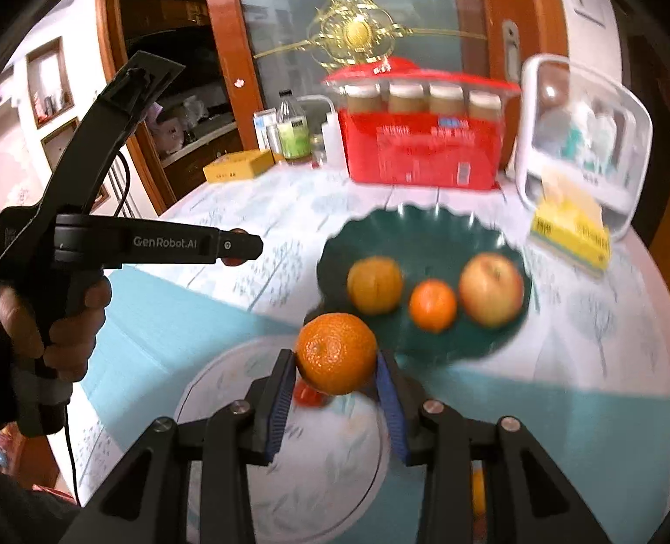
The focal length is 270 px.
closest between point (123,219) and point (330,204): point (123,219)
point (332,103) z-depth (cm): 49.1
distant one of point (182,391), point (312,376): point (182,391)
dist point (354,279) to point (330,204) (cm): 24.5
